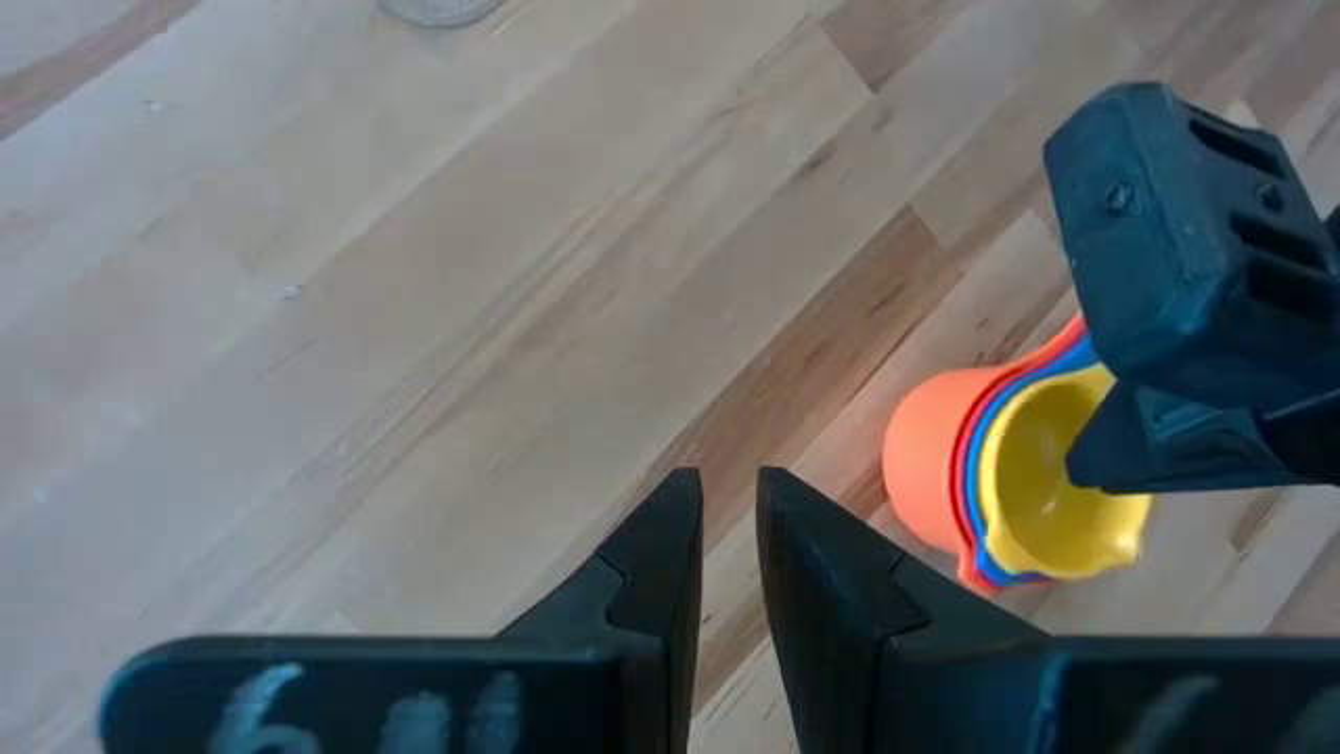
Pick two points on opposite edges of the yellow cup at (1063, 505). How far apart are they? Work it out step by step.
Physical span ~ 7.3 cm
Edges: (1027, 388), (1086, 576)
Span in the image = sqrt((1086 - 1027)**2 + (576 - 388)**2) = 197 px
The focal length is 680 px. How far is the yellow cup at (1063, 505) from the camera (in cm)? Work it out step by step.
Distance from the camera = focal length * physical span / span in the image = 680 * 7.3 / 197 = 25.2 cm
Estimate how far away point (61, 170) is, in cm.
21.6
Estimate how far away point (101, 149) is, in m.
0.219
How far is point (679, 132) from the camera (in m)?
0.272
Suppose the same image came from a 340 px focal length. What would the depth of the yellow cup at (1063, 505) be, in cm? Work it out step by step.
Distance from the camera = focal length * physical span / span in the image = 340 * 7.3 / 197 = 12.6 cm
